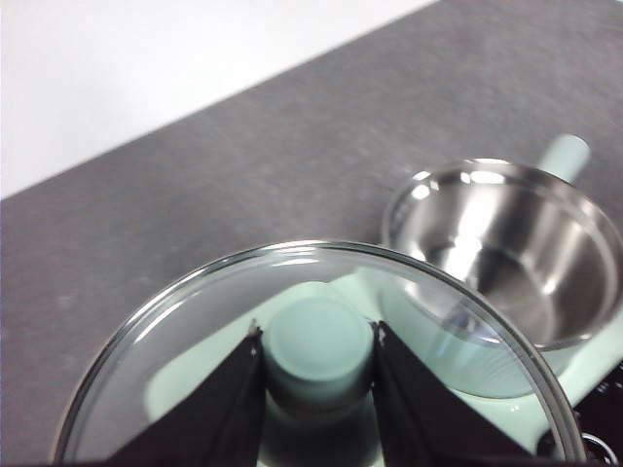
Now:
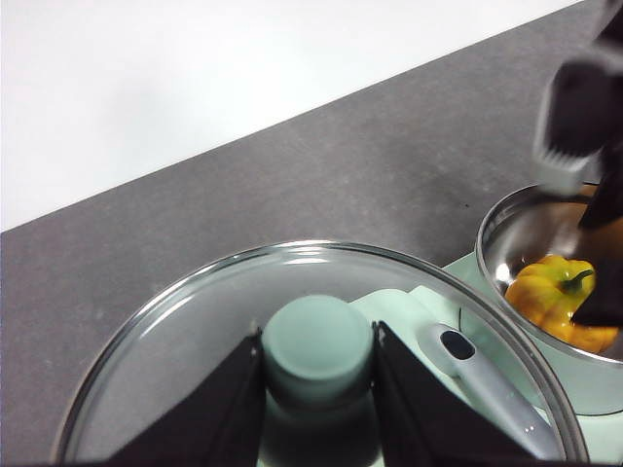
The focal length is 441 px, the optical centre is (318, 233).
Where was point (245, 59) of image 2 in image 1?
[148, 45]
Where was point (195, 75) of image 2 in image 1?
[91, 65]
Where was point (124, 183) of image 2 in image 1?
[24, 188]
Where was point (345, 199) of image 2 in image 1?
[266, 190]
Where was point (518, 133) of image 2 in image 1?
[437, 112]
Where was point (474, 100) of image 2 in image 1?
[394, 80]
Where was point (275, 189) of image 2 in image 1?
[193, 183]
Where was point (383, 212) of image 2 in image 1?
[305, 201]
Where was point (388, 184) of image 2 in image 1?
[311, 171]
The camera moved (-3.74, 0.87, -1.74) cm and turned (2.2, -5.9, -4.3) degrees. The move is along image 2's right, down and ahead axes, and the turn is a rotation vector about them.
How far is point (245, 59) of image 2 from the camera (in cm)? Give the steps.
Same point in image 1: (148, 45)
Lens distortion: small
Corrected for the turn = (148, 45) rotated by (-2.2, 5.9, 4.3) degrees = (214, 60)
Disparity in x = 214 − 245 = -31 px
Pixels from centre = 214 − 318 = -104 px
Depth = (focal length × move right − pixels from centre × move ahead) ÷ disparity = (441 × (-3.74) − (-104) × (-1.74)) ÷ (-31) = (-1649.34 − 180.96) ÷ (-31) = -1830.3 ÷ (-31) = 59.0 cm
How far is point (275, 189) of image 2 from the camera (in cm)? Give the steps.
Same point in image 1: (193, 183)
Lens distortion: small
Corrected for the turn = (193, 183) rotated by (-2.2, 5.9, 4.3) degrees = (245, 194)
Disparity in x = 245 − 275 = -30 px
Pixels from centre = 245 − 318 = -73 px
Depth = (focal length × move right − pixels from centre × move ahead) ÷ disparity = (441 × (-3.74) − (-73) × (-1.74)) ÷ (-30) = (-1649.34 − 127.02) ÷ (-30) = -1776.36 ÷ (-30) = 59.2 cm
